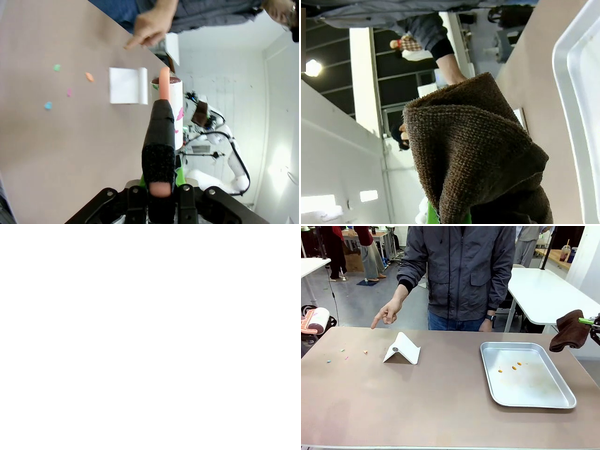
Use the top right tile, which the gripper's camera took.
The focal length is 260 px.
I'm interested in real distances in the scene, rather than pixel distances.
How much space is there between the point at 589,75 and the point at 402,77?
19.735 feet

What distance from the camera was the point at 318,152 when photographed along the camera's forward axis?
9.312 ft

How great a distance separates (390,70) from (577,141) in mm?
6109

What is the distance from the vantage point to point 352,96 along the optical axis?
563.0cm

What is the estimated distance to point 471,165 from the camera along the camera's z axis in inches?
4.21

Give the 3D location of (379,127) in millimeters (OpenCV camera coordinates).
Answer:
(-1602, 329, 5670)

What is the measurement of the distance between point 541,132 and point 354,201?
360.2 centimetres

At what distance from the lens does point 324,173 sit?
2.862 m

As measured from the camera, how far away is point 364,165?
444.6 cm

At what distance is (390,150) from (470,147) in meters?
5.959

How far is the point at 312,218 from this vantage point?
2.301 m

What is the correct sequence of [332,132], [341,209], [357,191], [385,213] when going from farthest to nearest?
[385,213] → [357,191] → [332,132] → [341,209]

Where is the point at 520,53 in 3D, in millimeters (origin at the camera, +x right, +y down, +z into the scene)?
(190, -162, 672)

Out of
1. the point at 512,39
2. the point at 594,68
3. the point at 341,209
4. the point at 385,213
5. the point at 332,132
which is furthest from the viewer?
the point at 385,213

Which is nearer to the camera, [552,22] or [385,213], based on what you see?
[552,22]

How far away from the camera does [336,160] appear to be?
10.765 feet

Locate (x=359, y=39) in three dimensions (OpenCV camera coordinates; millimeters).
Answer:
(-2252, -1845, 6002)

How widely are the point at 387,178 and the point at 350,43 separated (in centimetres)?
343.7

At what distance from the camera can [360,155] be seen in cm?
430.1

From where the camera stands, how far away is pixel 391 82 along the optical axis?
614.3 centimetres

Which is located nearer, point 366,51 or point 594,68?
point 594,68

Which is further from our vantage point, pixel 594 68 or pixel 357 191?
pixel 357 191

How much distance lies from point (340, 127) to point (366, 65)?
2.591 meters
